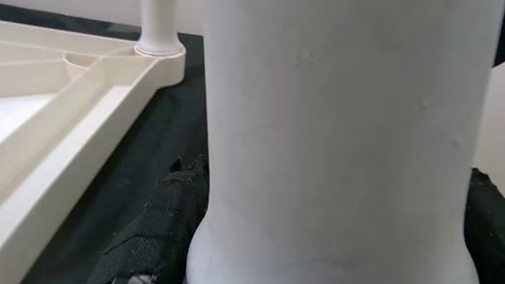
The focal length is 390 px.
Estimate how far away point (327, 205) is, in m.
0.053
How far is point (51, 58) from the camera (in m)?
0.433
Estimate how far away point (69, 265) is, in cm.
23.3
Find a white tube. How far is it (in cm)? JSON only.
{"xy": [353, 11], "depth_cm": 4.8}
